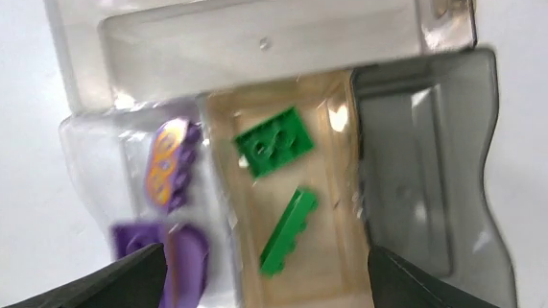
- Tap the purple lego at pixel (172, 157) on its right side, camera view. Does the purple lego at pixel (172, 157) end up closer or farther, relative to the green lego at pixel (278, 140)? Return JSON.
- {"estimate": "farther"}
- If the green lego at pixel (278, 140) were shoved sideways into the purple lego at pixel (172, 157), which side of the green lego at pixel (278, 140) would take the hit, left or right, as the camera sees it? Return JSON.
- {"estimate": "left"}
